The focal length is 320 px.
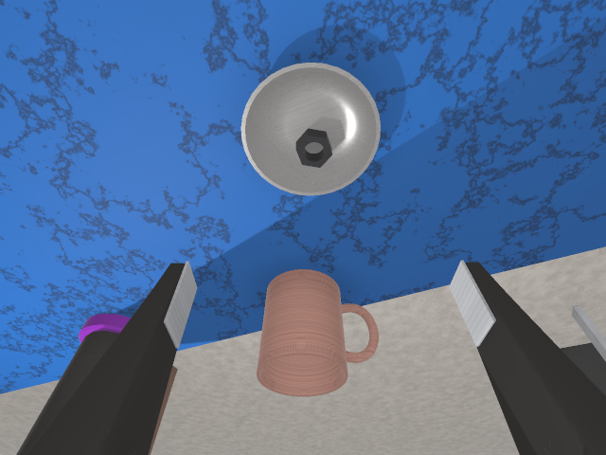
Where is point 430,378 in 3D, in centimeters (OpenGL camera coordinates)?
(86.7, -102.8, -219.3)

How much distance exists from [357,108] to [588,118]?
184 mm

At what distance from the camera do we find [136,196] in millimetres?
306

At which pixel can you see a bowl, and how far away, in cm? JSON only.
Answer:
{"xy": [315, 109], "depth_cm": 24.7}

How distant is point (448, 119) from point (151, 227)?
0.959 ft

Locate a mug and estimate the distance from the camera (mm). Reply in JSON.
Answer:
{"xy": [308, 331], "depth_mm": 307}

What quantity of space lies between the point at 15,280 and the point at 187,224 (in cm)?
24.4

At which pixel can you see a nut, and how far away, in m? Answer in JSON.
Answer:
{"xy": [317, 156], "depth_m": 0.264}

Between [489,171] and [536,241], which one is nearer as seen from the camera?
[489,171]

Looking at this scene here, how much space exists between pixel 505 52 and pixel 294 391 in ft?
1.165

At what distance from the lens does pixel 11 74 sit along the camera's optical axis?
238mm

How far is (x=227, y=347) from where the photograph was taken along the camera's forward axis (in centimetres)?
197.0

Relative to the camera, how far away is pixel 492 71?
0.761ft

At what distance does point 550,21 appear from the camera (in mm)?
212

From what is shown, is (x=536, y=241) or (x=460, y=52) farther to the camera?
(x=536, y=241)

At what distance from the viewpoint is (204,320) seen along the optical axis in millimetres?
435

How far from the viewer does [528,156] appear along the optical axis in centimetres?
27.4

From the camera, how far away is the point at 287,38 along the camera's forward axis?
0.723 feet

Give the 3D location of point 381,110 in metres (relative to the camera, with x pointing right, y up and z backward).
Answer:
(0.061, 0.091, -0.251)

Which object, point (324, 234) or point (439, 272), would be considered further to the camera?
point (439, 272)
